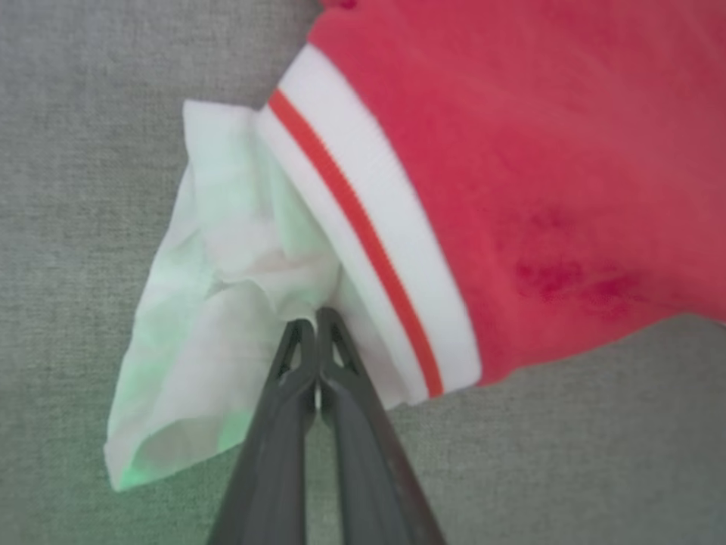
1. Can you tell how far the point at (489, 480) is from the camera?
approximately 4.7 inches
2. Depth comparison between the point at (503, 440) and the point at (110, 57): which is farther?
the point at (503, 440)
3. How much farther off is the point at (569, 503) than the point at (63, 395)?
approximately 1.5 inches
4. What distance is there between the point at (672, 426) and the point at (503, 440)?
approximately 2.5 inches
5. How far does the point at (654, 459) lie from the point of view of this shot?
approximately 5.3 inches
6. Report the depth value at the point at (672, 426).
approximately 5.3 inches
